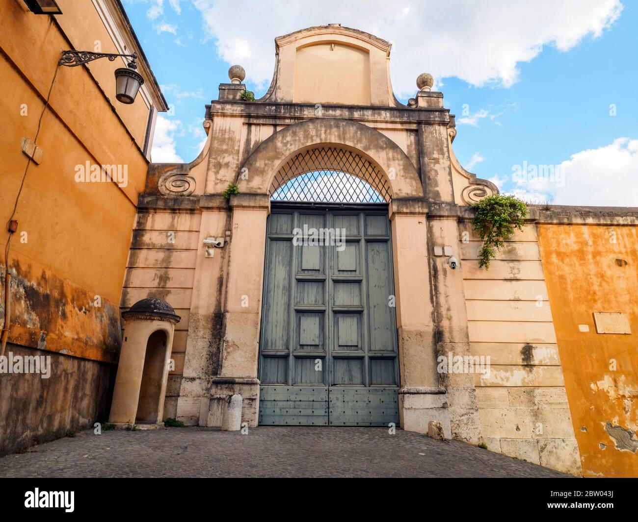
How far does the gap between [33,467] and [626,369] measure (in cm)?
916

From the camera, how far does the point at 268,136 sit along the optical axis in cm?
860

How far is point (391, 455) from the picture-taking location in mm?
5000

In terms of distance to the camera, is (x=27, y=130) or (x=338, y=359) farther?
(x=338, y=359)

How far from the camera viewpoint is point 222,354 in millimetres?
7016

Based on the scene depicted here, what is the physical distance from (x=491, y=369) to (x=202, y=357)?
16.7 feet

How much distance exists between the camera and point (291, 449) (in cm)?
511

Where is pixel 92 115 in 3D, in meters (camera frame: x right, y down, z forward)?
(-3.60, -2.31, 6.50)

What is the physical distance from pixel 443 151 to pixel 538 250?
277 cm

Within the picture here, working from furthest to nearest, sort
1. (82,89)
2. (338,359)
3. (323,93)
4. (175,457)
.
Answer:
(323,93) → (338,359) → (82,89) → (175,457)

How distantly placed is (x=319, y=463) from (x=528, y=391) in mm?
4550

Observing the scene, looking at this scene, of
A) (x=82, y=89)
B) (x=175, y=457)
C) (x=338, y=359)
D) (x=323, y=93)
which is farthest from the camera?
(x=323, y=93)

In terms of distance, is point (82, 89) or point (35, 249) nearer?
point (35, 249)

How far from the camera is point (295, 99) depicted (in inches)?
360

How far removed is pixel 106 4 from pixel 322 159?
529cm

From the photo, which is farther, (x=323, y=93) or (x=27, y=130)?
(x=323, y=93)

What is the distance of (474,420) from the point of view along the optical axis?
6.82 metres

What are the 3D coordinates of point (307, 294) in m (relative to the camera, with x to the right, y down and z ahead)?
(-0.22, 0.65, 8.01)

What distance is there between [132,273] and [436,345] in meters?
5.75

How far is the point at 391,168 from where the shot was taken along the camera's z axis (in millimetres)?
8305

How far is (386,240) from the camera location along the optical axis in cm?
833

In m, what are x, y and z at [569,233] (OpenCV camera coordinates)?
(5.08, -0.56, 8.32)

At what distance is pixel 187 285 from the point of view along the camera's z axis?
766 cm
